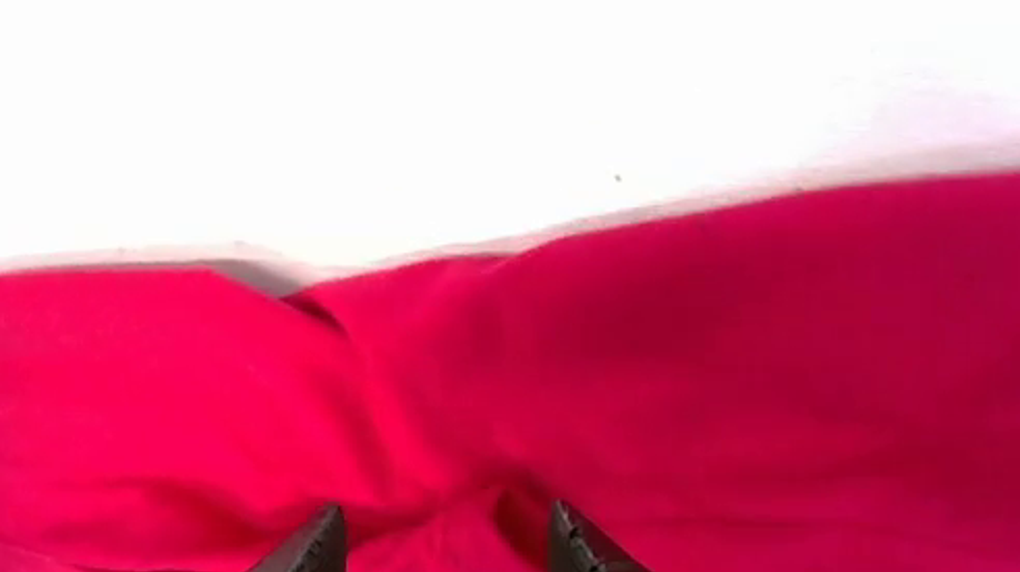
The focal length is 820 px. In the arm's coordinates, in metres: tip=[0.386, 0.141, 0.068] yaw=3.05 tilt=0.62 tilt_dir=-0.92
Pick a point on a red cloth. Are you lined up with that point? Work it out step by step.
Red cloth: at (824, 401)
Spot straight below the gripper: (537, 407)
Error right in the image ~ 0.059 m
Error up in the image ~ 0.011 m
Image right, in the arm's axes = (cos(yaw), sin(yaw)) = (cos(3.05), sin(3.05)) = (-0.996, 0.091)
Image up, in the arm's axes = (-sin(yaw), cos(yaw)) = (-0.091, -0.996)
Move = error right * image right + error up * image up = 0.059 * (-0.996, 0.091) + 0.011 * (-0.091, -0.996) = (-0.060, -0.006) m
Goal = tip + move = (0.386, 0.141) + (-0.060, -0.006) = (0.326, 0.135) m
Distance to move = sqrt((-0.060)**2 + (-0.006)**2) = 0.060 m
Lined up (within 0.02 m)? 0.060 >= 0.02, so no
